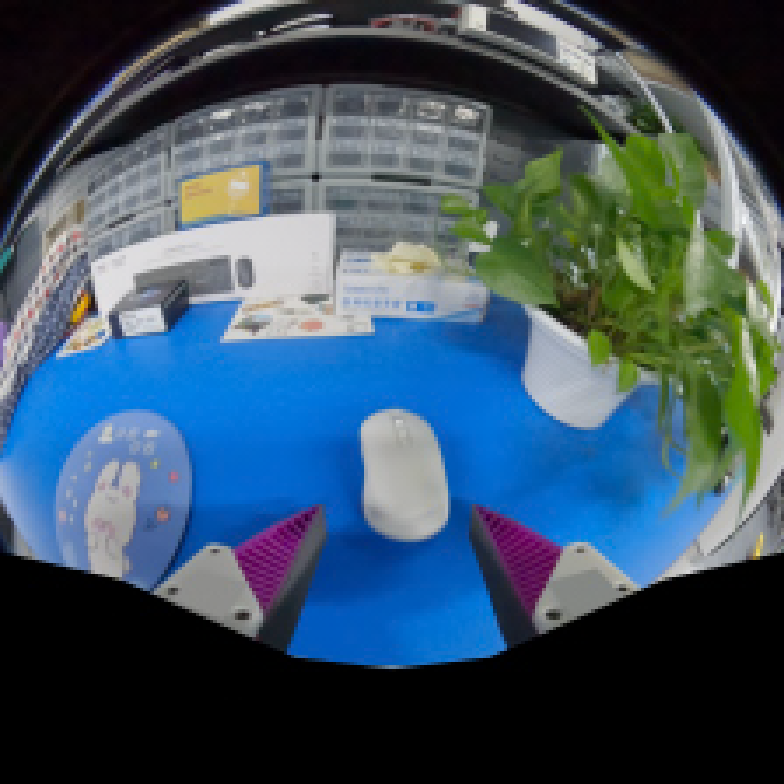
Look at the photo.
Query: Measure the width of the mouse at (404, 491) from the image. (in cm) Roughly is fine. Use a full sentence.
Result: The true width of the mouse at (404, 491) is 6 cm.
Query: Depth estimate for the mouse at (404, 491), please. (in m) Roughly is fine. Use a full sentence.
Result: In this image, the depth of the mouse at (404, 491) is roughly 0.20 m.
